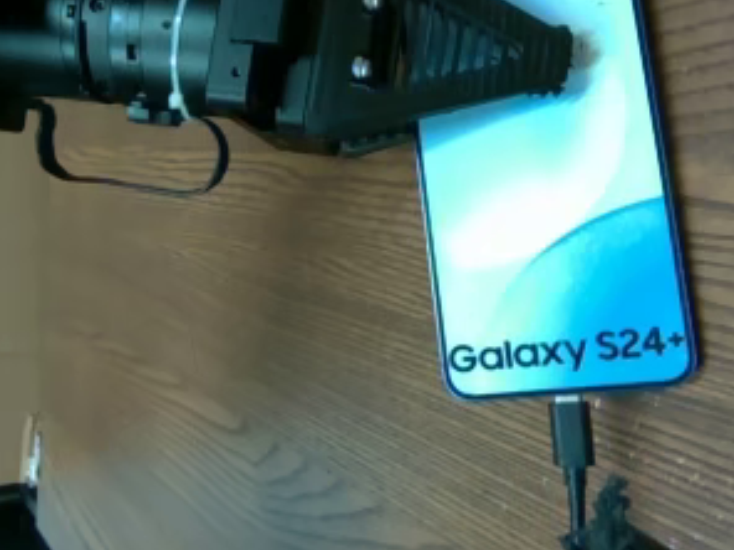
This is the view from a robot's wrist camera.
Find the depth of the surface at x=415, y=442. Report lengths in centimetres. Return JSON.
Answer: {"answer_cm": 36}
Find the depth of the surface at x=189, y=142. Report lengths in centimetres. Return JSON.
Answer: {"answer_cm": 55}
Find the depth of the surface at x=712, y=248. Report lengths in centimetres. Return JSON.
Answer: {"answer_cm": 26}
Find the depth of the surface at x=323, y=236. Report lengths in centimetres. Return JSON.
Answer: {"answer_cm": 42}
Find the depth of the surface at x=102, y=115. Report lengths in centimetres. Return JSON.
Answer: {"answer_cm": 69}
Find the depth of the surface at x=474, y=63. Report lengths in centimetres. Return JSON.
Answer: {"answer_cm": 26}
